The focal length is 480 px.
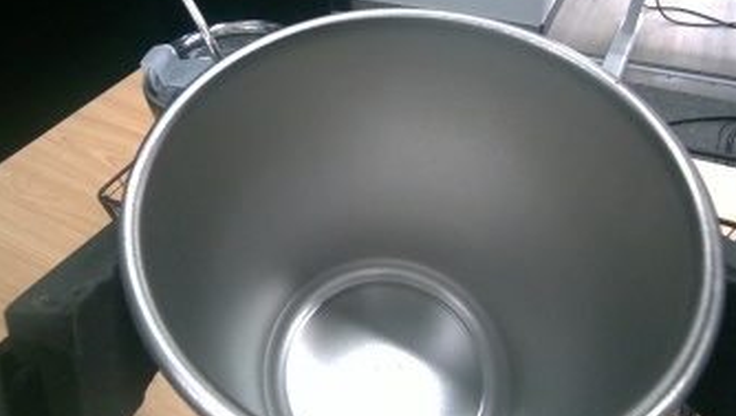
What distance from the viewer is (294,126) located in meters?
0.095

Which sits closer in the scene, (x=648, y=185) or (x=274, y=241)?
(x=648, y=185)

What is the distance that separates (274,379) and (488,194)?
5.9 centimetres

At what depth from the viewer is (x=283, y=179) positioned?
9.8cm

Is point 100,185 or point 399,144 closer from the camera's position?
point 399,144

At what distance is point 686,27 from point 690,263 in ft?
6.962

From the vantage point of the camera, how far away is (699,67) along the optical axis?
157.6 centimetres

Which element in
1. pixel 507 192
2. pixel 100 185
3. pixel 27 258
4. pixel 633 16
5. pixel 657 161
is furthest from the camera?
pixel 633 16

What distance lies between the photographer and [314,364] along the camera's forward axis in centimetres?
10.7

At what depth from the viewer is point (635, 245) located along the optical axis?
0.080 m

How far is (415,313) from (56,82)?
114.4 cm

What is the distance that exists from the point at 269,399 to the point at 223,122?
55mm

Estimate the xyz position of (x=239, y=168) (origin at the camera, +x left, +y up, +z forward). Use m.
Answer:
(0.024, 0.007, 0.089)

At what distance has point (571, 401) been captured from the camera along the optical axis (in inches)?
3.22

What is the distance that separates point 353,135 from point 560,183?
42 millimetres

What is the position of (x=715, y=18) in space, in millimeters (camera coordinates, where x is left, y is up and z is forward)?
(-1277, 699, 1764)

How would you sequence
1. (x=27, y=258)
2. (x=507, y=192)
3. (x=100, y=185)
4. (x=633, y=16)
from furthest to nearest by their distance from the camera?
(x=633, y=16) → (x=100, y=185) → (x=27, y=258) → (x=507, y=192)

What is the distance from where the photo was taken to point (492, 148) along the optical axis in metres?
0.098

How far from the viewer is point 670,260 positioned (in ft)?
0.236

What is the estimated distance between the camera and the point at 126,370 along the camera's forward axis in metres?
0.068

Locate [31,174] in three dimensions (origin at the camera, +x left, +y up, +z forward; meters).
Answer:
(0.334, 0.033, 0.464)

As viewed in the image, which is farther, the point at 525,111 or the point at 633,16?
the point at 633,16

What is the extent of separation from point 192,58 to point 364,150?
0.198m
